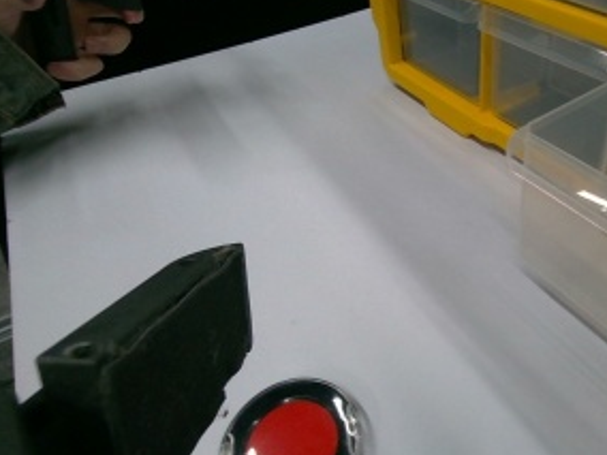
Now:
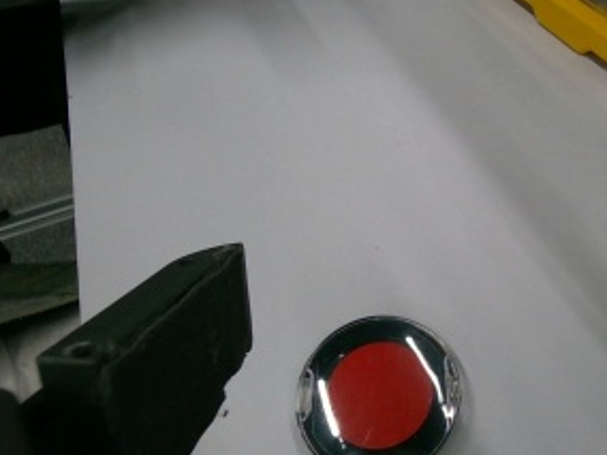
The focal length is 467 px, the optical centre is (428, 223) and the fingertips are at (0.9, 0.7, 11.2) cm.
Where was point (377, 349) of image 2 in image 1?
[290, 408]
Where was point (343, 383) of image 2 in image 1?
[260, 441]
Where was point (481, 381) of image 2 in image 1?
[383, 424]
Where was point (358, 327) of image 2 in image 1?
[274, 391]
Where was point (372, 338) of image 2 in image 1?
[286, 399]
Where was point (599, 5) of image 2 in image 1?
[472, 97]
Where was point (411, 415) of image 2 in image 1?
out of view
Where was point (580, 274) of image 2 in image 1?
[464, 322]
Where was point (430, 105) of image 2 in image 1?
[338, 194]
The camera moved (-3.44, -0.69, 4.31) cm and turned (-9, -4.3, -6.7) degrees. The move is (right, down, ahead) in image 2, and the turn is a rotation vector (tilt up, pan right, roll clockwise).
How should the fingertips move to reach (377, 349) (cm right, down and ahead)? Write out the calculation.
Same point in image 1: (290, 408)
Lens distortion: small
Without the rotation = (290, 408) rotated by (9, 4.3, 6.7) degrees = (317, 311)
Parallax in x = 317 - 377 = -60 px
Pixels from centre = 317 - 428 = -111 px
Depth = (focal length · move right - pixels from centre · move ahead) / parallax = (467 · (-3.44) - (-111) · 4.31) / (-60) = (-1606.48 - (-478.41)) / (-60) = -1128.07 / (-60) = 18.8 cm
Right of the camera = (x - centre x) · depth / focal length = (377 - 428) · 18.8 / 467 = -2.1 cm
Down from the camera = (y - centre y) · depth / focal length = (349 - 223) · 18.8 / 467 = 5.1 cm
From the fingertips = (right, down, depth) - fingertips = (-2.1, 5.1, 18.8) - (0.9, 0.7, 11.2) = (-3.0, 4.4, 7.6) cm
Between the fingers? no
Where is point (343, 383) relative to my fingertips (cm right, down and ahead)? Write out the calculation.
Same point in image 1: (260, 441)
Lens distortion: small
Without the rotation = (260, 441) rotated by (9, 4.3, 6.7) degrees = (288, 336)
Parallax in x = 288 - 343 = -55 px
Pixels from centre = 288 - 428 = -140 px
Depth = (focal length · move right - pixels from centre · move ahead) / parallax = (467 · (-3.44) - (-140) · 4.31) / (-55) = (-1606.48 - (-603.4)) / (-55) = -1003.08 / (-55) = 18.2 cm
Right of the camera = (x - centre x) · depth / focal length = (343 - 428) · 18.2 / 467 = -3.3 cm
Down from the camera = (y - centre y) · depth / focal length = (383 - 223) · 18.2 / 467 = 6.2 cm
From the fingertips = (right, down, depth) - fingertips = (-3.3, 6.2, 18.2) - (0.9, 0.7, 11.2) = (-4.2, 5.5, 7.0) cm
Between the fingers? no
